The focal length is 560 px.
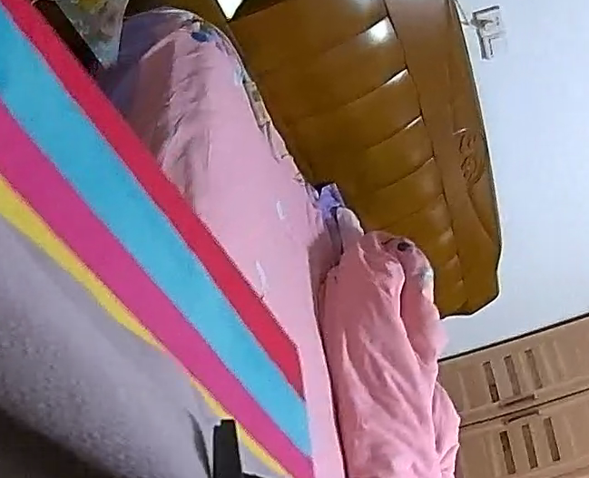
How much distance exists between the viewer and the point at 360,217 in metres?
1.818

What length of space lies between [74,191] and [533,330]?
9.887 feet

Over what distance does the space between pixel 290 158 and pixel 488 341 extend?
1911mm

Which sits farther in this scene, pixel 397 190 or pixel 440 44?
pixel 397 190

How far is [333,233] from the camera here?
5.226 feet

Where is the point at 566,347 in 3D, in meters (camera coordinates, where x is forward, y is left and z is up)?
(2.754, -1.499, -0.539)

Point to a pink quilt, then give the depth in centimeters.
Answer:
(387, 359), 118.2 centimeters

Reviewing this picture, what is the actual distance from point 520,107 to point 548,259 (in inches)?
36.38

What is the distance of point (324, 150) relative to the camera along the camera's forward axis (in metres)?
1.607

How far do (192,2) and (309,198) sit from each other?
0.621 m

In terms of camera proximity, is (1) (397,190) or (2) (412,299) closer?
(2) (412,299)

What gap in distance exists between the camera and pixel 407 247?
58.65 inches

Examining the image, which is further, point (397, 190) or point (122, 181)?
point (397, 190)

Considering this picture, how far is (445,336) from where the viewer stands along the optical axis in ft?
4.408

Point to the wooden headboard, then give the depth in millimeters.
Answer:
(369, 87), 1496 millimeters

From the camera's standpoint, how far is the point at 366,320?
1.220m

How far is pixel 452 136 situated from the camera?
5.675 ft

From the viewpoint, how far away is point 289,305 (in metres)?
1.036

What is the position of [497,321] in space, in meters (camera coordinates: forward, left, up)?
(2.771, -1.070, -0.401)
